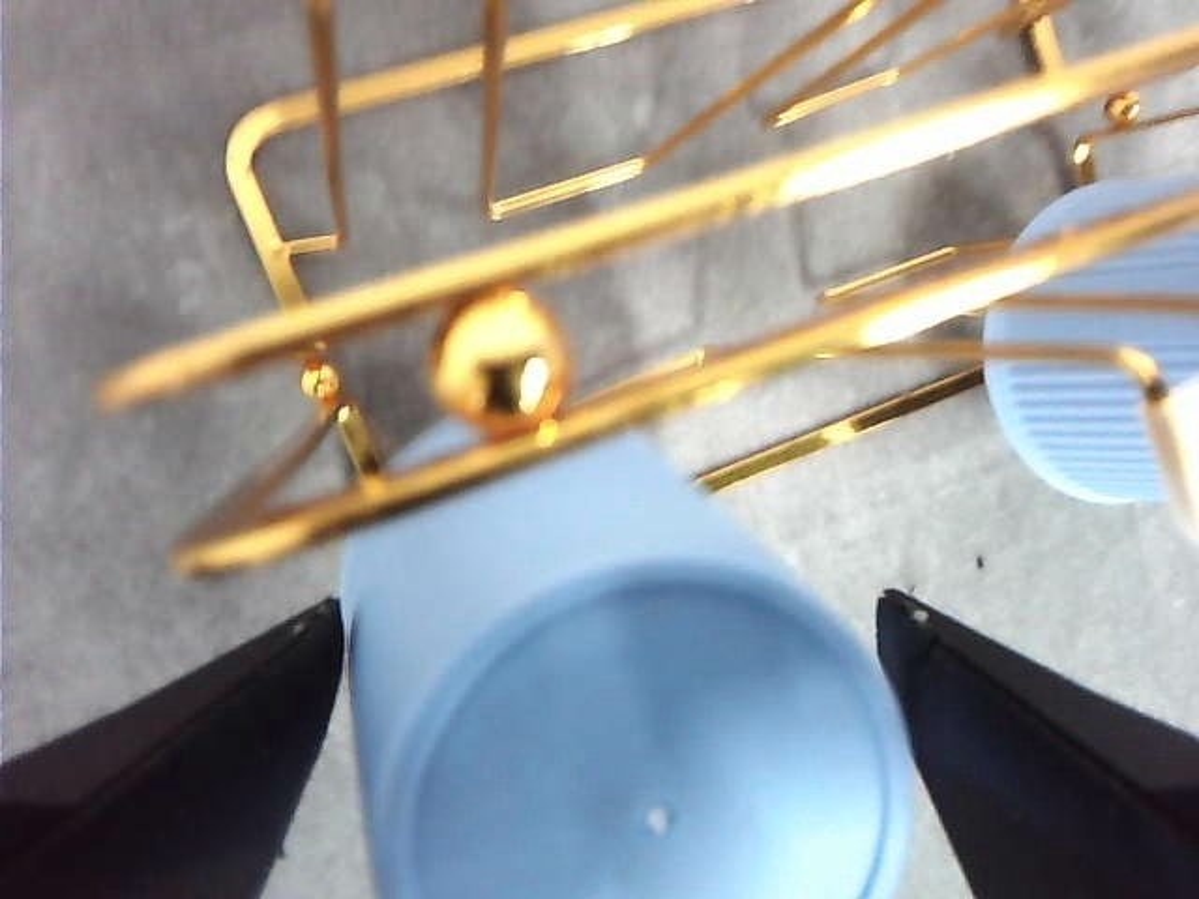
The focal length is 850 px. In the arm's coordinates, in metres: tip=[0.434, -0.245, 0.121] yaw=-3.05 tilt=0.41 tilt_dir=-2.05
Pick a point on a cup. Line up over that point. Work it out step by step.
Cup: at (619, 731)
Going straight down, the gripper lands at: (613, 622)
Error right in the image ~ -0.008 m
Error up in the image ~ -0.004 m
Image right, in the arm's axes = (cos(yaw), sin(yaw)) = (cos(-3.05), sin(-3.05)) = (-0.996, -0.091)
Image up, in the arm's axes = (-sin(yaw), cos(yaw)) = (0.091, -0.996)
Move = error right * image right + error up * image up = -0.008 * (-0.996, -0.091) + (-0.004) * (0.091, -0.996) = (0.008, 0.005) m
Goal = tip + move = (0.434, -0.245) + (0.008, 0.005) = (0.442, -0.240) m
Length of the move = sqrt(0.008**2 + 0.005**2) = 0.009 m
Already lined up (within 0.02 m)? 0.009 < 0.02, so yes
